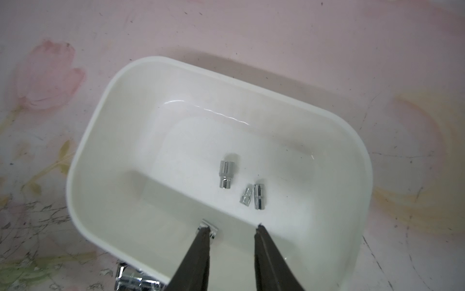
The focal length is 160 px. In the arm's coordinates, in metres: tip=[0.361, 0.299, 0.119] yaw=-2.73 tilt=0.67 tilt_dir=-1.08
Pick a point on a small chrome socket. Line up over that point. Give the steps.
Small chrome socket: pixel (259, 186)
Going straight down, the gripper lands at: (236, 208)
Offset right in the image: about 0.027 m
Offset up in the image: about 0.023 m
Image right, in the arm's axes = (cos(yaw), sin(yaw)) = (cos(-2.73), sin(-2.73)) = (-0.916, -0.400)
Image up, in the arm's axes = (-sin(yaw), cos(yaw)) = (0.400, -0.916)
Move = offset right * image right + offset up * image up = 0.027 * (-0.916, -0.400) + 0.023 * (0.400, -0.916) = (-0.016, -0.032) m
Goal = tip + move = (0.361, 0.299) + (-0.016, -0.032) = (0.345, 0.267) m
Distance to move = sqrt((-0.016)^2 + (-0.032)^2) = 0.036 m
Lined up before moving (within 0.02 m)? 0.036 >= 0.02, so no
